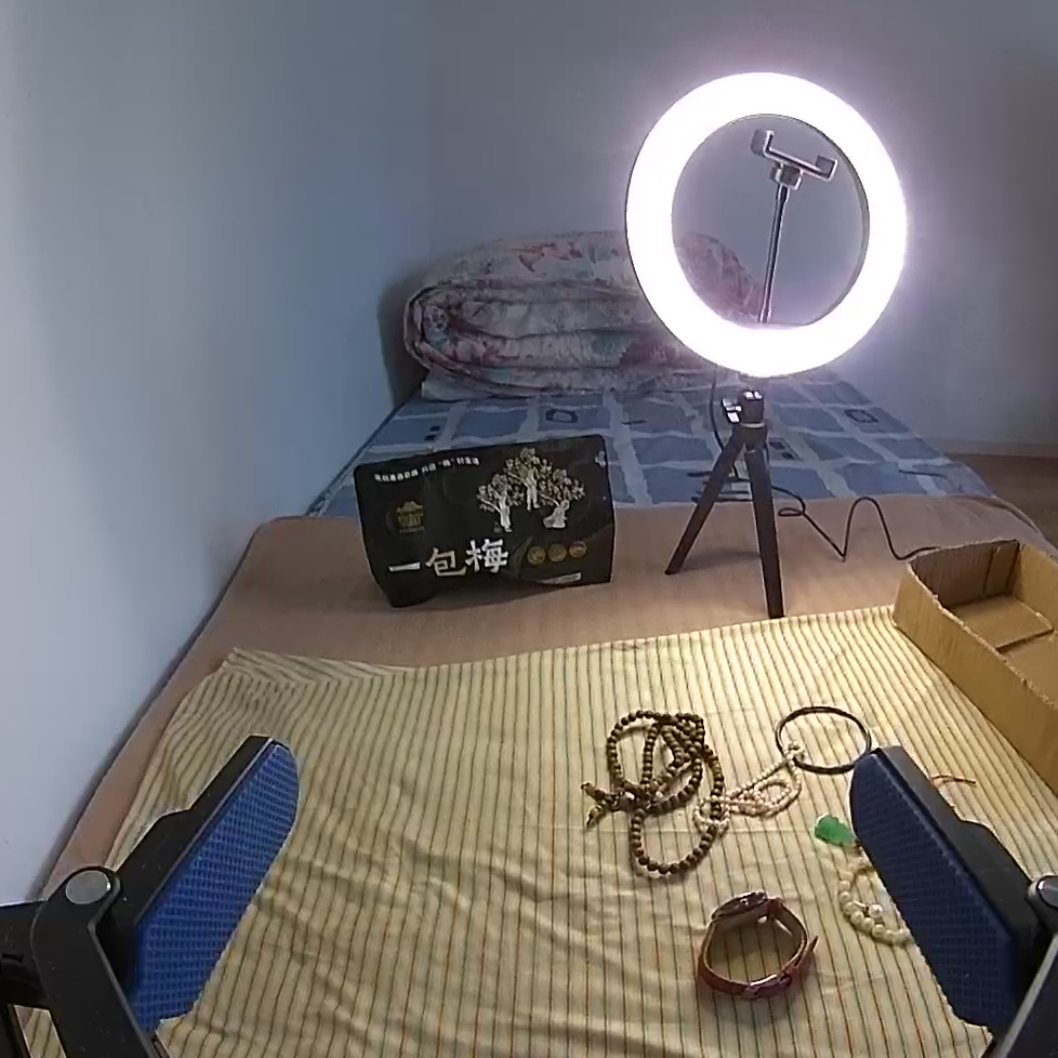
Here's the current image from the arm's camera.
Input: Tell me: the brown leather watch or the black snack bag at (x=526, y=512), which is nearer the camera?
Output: The brown leather watch.
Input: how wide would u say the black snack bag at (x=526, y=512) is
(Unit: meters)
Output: Roughly 0.123 m.
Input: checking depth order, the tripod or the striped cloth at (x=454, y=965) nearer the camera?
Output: The striped cloth.
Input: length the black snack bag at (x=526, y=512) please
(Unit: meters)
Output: Roughly 0.236 m.
